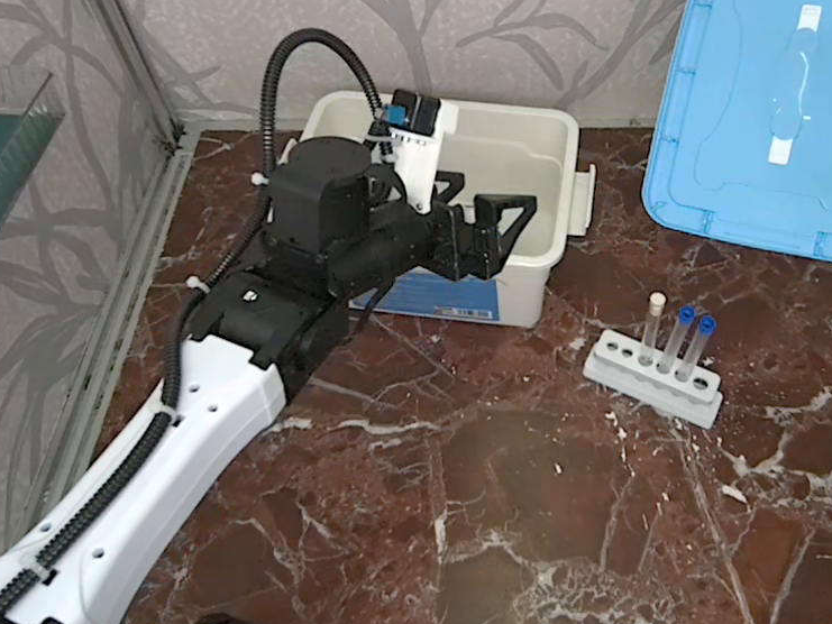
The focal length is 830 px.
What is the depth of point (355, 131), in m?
1.076
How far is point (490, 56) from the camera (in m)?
1.199
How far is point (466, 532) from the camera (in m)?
0.871
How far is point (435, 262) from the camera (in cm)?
67.1
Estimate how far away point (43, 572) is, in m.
0.415
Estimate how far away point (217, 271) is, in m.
0.581
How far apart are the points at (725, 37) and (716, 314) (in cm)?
36.6
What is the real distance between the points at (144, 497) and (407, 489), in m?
0.480
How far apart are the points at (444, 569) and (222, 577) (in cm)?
22.6
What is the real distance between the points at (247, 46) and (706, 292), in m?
0.724
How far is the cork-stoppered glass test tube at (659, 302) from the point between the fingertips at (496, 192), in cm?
23.4
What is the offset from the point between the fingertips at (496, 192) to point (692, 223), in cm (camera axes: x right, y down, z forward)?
19.2, 3.1, 7.9
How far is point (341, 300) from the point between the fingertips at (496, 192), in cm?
21.5
